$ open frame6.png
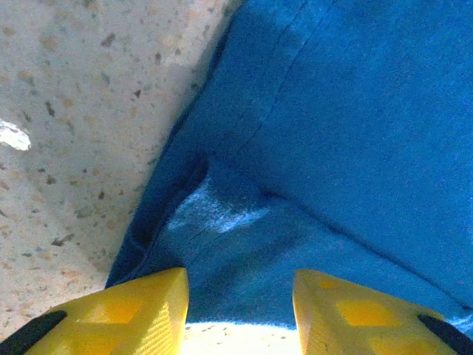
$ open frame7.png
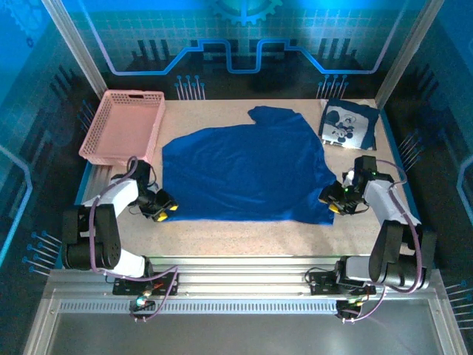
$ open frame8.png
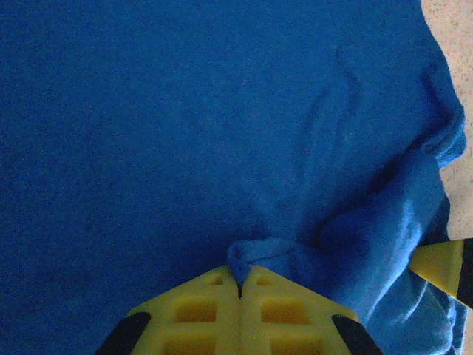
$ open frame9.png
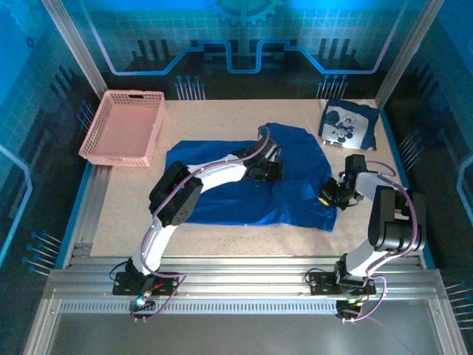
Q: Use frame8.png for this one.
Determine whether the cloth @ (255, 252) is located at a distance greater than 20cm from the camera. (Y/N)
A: N
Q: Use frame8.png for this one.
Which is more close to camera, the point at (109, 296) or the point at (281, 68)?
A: The point at (109, 296)
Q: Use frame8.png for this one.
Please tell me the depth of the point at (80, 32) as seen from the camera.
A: About 10.0cm
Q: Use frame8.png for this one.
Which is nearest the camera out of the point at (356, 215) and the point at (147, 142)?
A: The point at (147, 142)
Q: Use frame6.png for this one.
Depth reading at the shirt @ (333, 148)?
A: About 9.4cm
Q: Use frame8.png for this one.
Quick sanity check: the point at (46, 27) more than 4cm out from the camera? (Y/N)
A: Y
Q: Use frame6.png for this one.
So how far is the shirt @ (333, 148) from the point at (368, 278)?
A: About 8.5cm
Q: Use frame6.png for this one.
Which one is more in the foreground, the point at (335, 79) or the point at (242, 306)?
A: The point at (335, 79)
